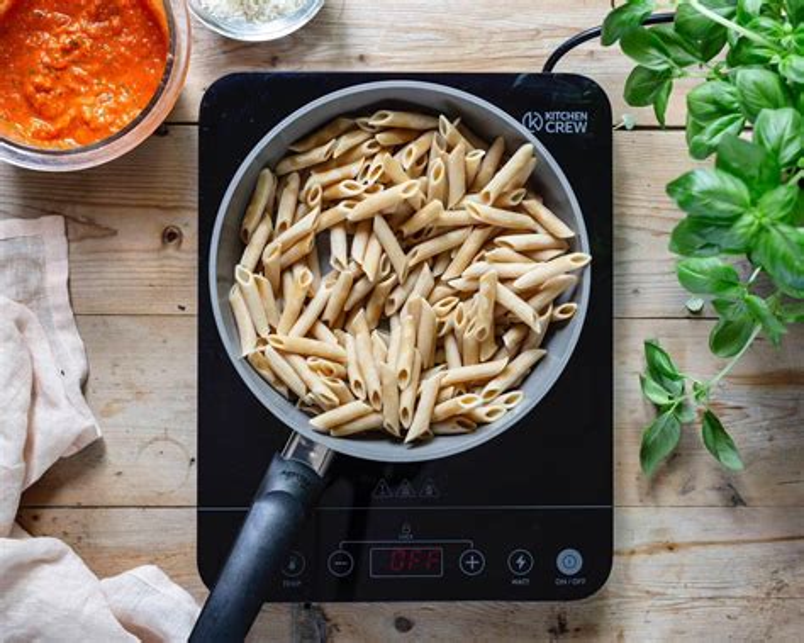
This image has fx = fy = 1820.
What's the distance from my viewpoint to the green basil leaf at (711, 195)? 100.6 cm.
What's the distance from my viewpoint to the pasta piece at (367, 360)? 116.8 cm.
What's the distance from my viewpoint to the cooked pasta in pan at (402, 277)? 118.8 cm.
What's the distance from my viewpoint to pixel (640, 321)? 124.6 cm.
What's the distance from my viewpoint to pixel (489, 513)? 121.3 cm.
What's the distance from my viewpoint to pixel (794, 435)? 125.5 cm.
